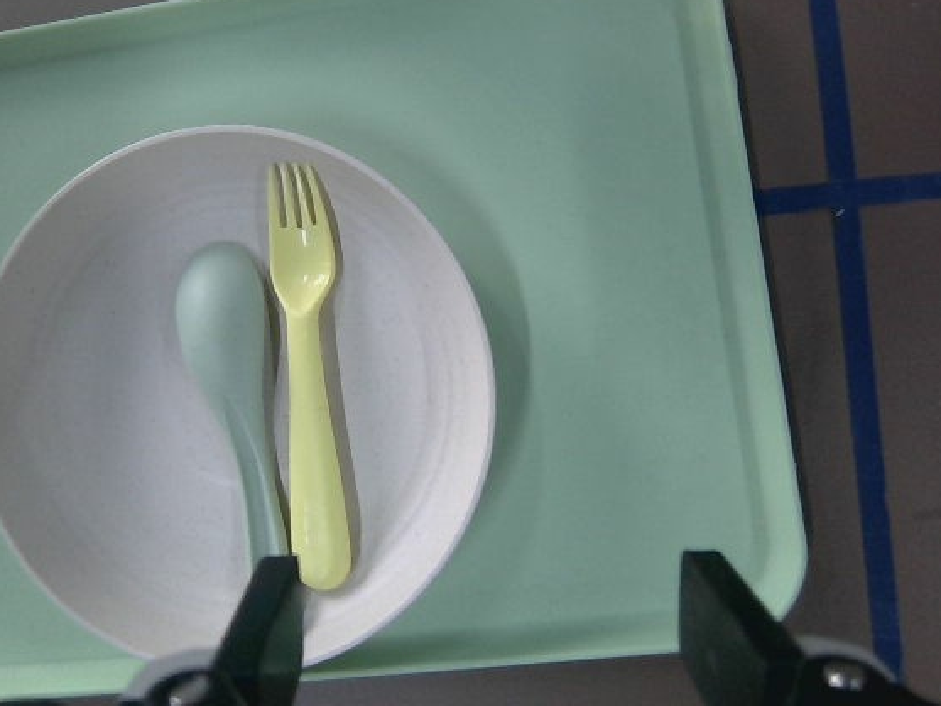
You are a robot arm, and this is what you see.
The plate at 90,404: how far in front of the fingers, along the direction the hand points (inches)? around 5.9 inches
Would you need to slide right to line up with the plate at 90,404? no
